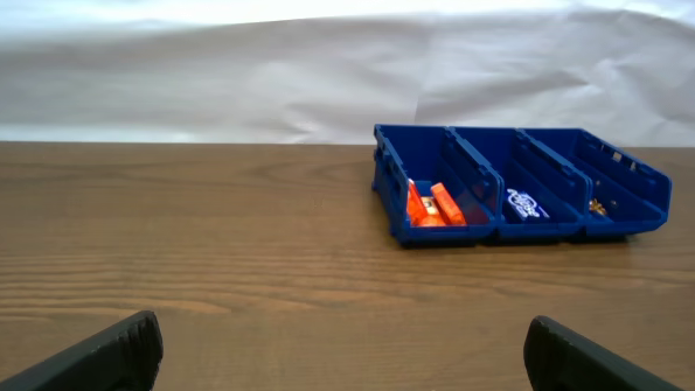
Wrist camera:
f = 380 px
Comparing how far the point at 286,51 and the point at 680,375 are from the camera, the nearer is the point at 680,375.
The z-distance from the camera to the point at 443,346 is 0.302 meters.
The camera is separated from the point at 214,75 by 0.553 meters.
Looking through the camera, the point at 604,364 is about 0.070 meters away.
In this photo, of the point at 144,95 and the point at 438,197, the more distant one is the point at 144,95.
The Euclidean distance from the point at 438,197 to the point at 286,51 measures 0.306 meters.
